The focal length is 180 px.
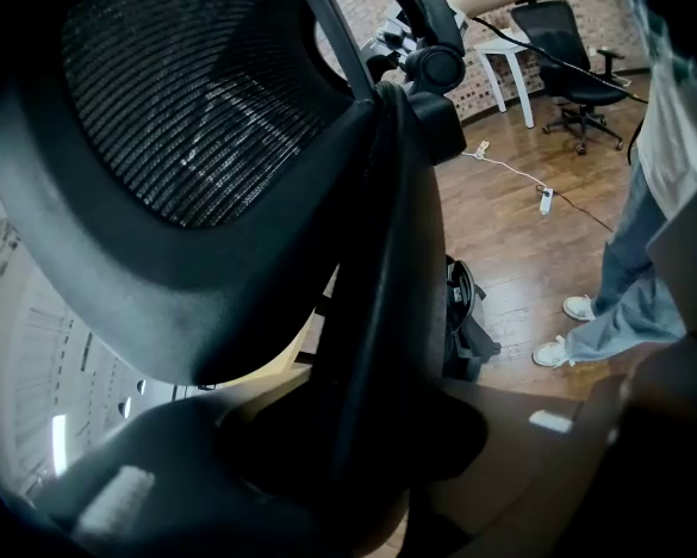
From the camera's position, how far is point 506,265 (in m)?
0.841

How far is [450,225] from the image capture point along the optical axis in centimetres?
121.0

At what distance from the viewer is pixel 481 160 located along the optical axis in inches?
47.42

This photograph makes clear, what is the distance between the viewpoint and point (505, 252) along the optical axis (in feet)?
2.842

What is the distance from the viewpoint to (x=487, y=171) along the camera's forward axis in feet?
3.712

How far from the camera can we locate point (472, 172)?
49.10 inches

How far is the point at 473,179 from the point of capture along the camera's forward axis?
1217mm

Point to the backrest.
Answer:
(198, 112)
